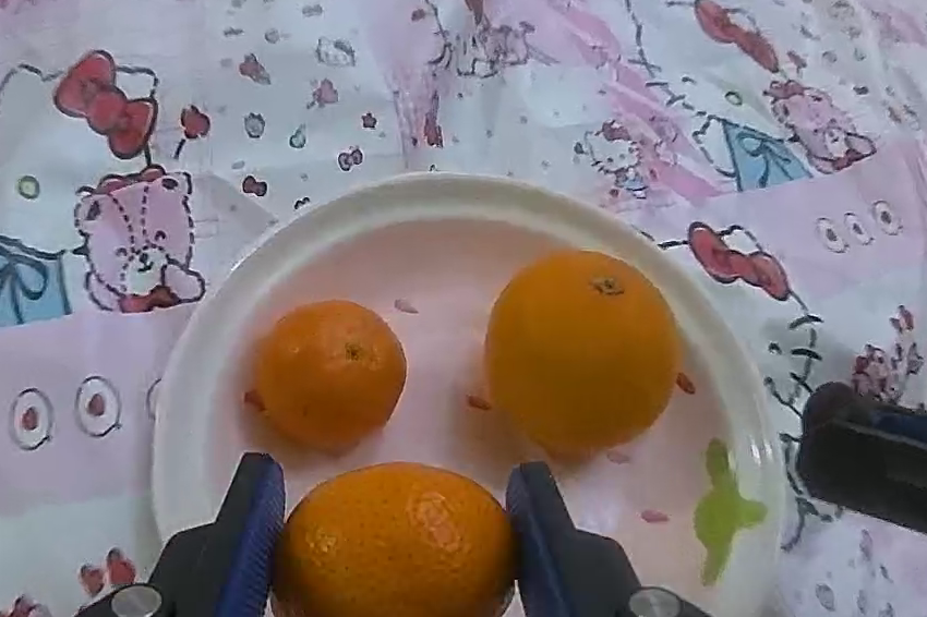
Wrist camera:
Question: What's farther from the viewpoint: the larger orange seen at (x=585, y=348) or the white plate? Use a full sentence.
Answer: In terms of distance to the camera, between the larger orange seen at (x=585, y=348) and the white plate the larger belongs to the white plate.

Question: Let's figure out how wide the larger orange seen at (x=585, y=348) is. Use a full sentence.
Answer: The real width of the larger orange seen at (x=585, y=348) is roughly 2.4 inches.

